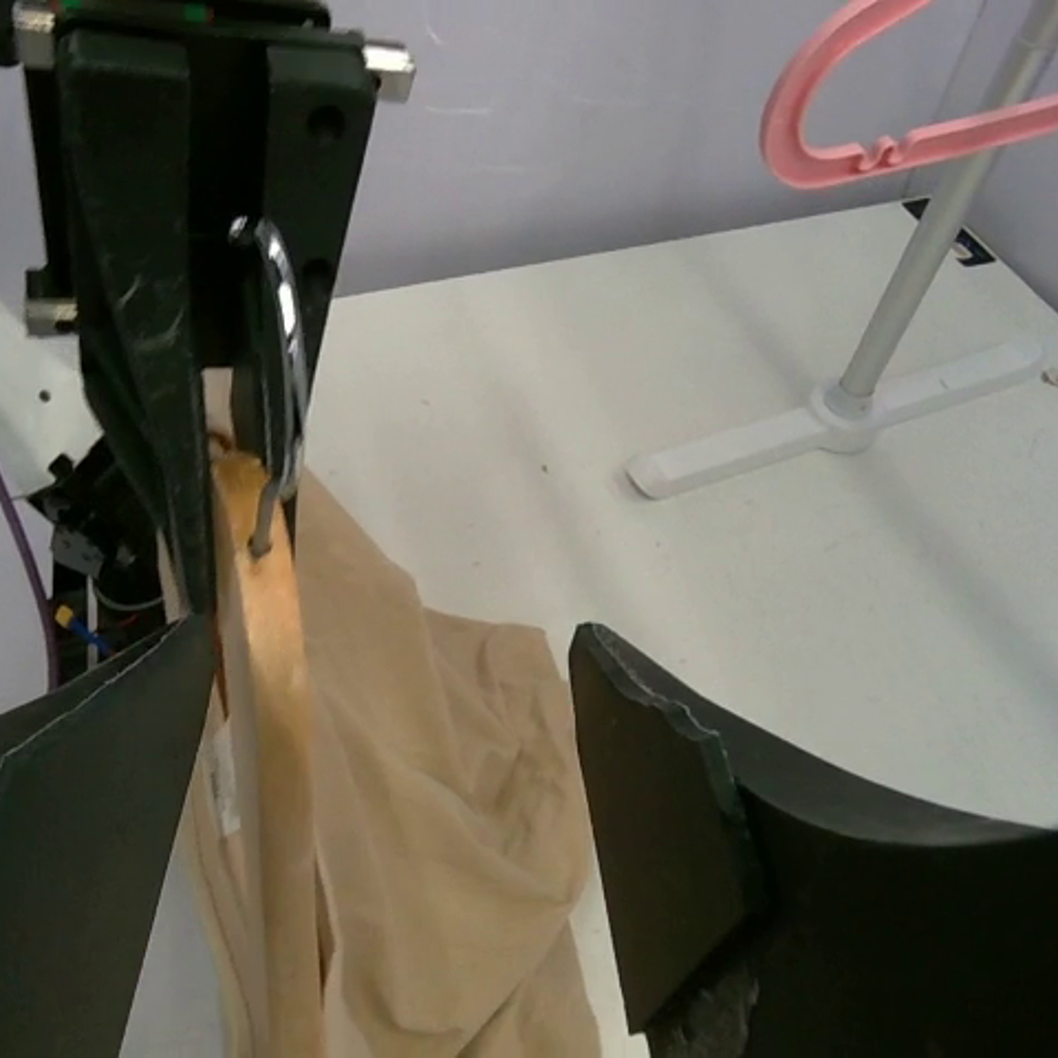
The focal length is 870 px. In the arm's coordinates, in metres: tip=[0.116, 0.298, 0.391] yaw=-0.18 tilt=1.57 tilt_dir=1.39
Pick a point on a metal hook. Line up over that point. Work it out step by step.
Metal hook: pixel (245, 232)
Where the gripper would land: (437, 1028)
Gap right in the image ≈ -0.034 m
Gap up in the image ≈ 0.092 m
Image right, in the arm's axes = (cos(yaw), sin(yaw)) = (cos(-0.18), sin(-0.18)) = (0.984, -0.179)
Image up, in the arm's axes = (-sin(yaw), cos(yaw)) = (0.179, 0.984)
Move = gap right × image right + gap up × image up = -0.034 × (0.984, -0.179) + 0.092 × (0.179, 0.984) = (-0.017, 0.097) m
Target = tip + move = (0.116, 0.298) + (-0.017, 0.097) = (0.099, 0.395) m
Distance to move = √((-0.017)² + 0.097²) = 0.098 m
Lined up to begin with (within 0.02 m)? 0.098 ≥ 0.02, so no
